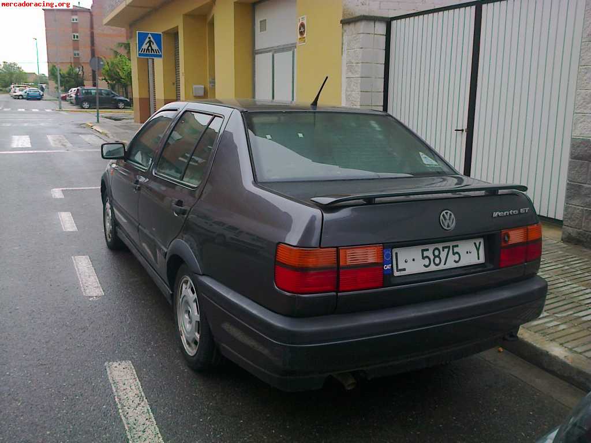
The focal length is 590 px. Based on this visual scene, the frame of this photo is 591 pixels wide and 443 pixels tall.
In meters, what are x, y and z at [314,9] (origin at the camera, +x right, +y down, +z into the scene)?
(0.35, -3.79, 10.47)

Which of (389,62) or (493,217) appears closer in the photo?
(493,217)

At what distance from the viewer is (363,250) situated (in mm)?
2611

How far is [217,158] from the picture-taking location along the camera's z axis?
335 centimetres

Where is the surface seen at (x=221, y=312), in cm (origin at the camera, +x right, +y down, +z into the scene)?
(-37, 46, 294)

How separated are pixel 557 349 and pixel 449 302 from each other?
1278 mm

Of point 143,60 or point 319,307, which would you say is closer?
point 319,307

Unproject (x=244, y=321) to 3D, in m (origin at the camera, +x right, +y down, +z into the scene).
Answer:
(-0.24, 0.47, 2.74)

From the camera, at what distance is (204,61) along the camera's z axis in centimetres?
1920

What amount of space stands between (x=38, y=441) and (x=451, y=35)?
705 centimetres

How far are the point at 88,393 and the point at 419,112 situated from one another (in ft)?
22.0

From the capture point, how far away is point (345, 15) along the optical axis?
31.2ft

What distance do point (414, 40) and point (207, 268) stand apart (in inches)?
263

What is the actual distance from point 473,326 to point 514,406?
682mm

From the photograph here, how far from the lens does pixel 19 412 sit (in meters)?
2.98

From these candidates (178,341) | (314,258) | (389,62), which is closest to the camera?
(314,258)

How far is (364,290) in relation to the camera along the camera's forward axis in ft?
8.61

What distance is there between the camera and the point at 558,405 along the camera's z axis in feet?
10.6

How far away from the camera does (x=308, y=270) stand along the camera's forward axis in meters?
2.53

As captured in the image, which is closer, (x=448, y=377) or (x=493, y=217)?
(x=493, y=217)

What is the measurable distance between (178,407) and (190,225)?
991 mm

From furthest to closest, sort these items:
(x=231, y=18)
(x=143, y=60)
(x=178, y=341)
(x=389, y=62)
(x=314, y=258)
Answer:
1. (x=143, y=60)
2. (x=231, y=18)
3. (x=389, y=62)
4. (x=178, y=341)
5. (x=314, y=258)

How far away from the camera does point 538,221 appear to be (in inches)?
130
